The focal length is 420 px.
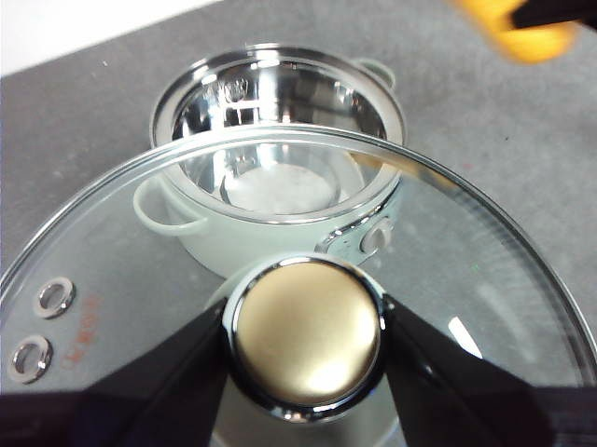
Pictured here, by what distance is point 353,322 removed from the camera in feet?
0.346

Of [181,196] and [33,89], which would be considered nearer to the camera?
[181,196]

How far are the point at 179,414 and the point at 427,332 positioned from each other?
59 mm

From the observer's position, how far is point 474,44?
0.739 meters

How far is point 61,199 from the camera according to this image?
0.503 m

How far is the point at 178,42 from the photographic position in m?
0.697

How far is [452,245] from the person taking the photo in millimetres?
495

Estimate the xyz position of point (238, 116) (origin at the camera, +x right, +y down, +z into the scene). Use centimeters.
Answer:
(-7.5, -12.0, 47.3)

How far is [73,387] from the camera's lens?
385mm

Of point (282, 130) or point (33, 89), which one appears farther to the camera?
point (33, 89)

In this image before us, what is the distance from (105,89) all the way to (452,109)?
1.679 feet

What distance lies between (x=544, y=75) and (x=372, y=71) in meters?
0.388

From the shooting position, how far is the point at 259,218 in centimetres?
33.3

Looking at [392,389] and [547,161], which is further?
[547,161]

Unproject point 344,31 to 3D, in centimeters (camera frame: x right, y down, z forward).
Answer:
(6.8, -33.8, 74.3)

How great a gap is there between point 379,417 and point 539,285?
10.5 centimetres

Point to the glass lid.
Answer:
[131,251]

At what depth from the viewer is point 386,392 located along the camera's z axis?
4.89 inches
